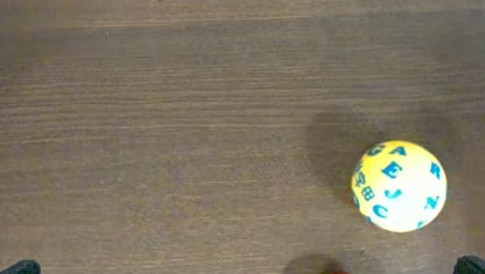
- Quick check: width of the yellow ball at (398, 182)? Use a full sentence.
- The width of the yellow ball at (398, 182) is 6.4 centimetres.
